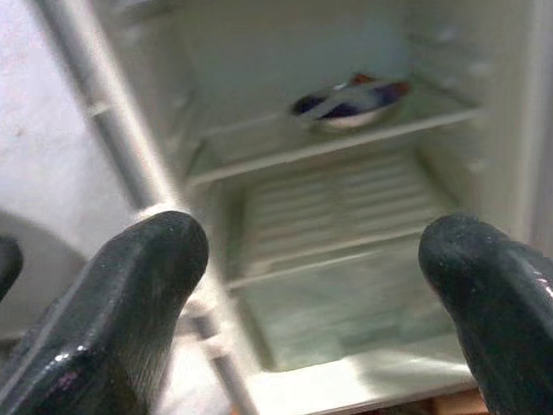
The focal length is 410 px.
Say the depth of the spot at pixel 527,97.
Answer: I'd say 0.414 m.
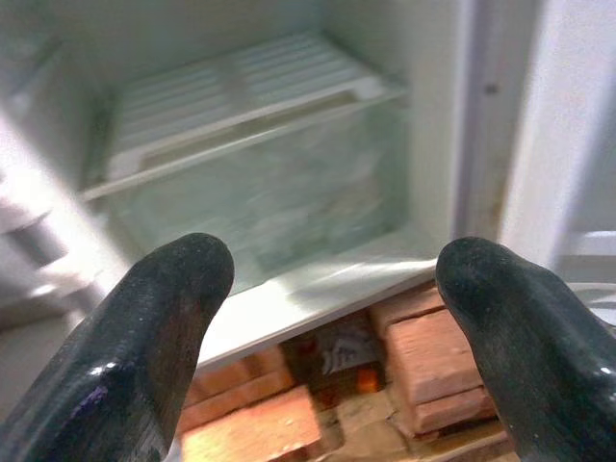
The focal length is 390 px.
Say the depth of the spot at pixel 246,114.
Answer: I'd say 0.431 m.
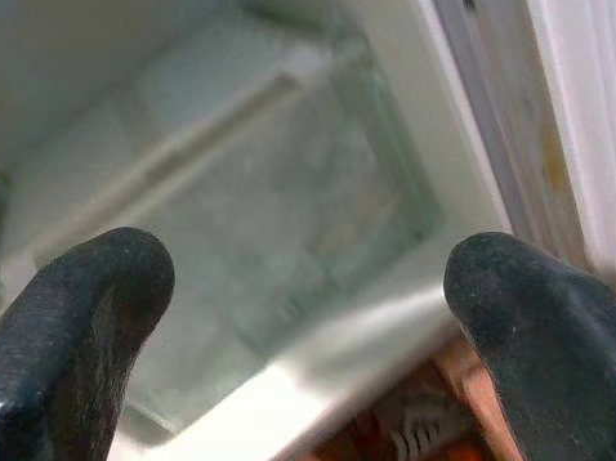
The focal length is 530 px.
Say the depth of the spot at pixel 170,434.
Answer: I'd say 0.522 m.
